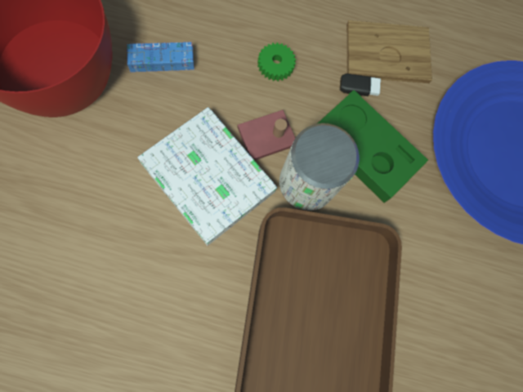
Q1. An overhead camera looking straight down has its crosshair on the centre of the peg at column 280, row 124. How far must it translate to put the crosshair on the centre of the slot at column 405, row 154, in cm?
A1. 16.3 centimeters

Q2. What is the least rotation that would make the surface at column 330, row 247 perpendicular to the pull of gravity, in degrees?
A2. 0°

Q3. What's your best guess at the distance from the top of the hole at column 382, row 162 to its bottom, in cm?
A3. 1.5 centimeters

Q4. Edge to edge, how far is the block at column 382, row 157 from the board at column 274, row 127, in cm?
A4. 2.6 centimeters

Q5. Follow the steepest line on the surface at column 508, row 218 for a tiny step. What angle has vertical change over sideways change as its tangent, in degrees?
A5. 18°

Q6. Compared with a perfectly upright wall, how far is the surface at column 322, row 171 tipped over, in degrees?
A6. 90°

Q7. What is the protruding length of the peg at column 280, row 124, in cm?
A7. 2.5 centimeters

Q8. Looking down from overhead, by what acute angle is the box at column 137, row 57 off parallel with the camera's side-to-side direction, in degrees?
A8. 5°

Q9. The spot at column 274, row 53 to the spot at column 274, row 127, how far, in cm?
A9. 11.4 centimeters

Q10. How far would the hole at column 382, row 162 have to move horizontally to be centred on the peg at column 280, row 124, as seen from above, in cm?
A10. 13.7 centimeters

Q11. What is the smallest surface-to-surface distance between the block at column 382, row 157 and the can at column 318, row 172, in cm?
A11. 1.7 centimeters

